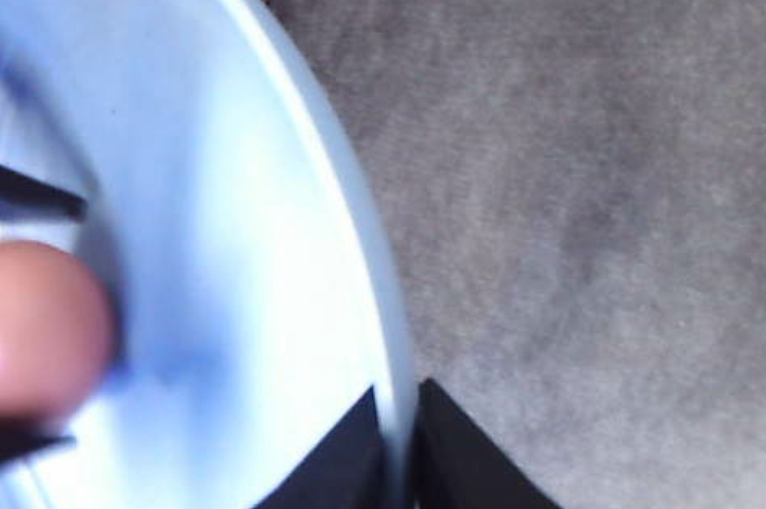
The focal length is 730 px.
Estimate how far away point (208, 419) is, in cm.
16.8
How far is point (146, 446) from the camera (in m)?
0.184
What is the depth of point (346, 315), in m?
0.129
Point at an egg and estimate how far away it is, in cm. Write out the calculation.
Position in the image: (10, 328)
Opposite edges: (2, 243), (16, 430)
Span in the image = √((16 - 2)² + (430 - 243)²) = 188 px
Physical span ≈ 4.5 cm
Distance = focal length × physical span / span in the image = 730 × 4.5 / 188 = 17.5 cm
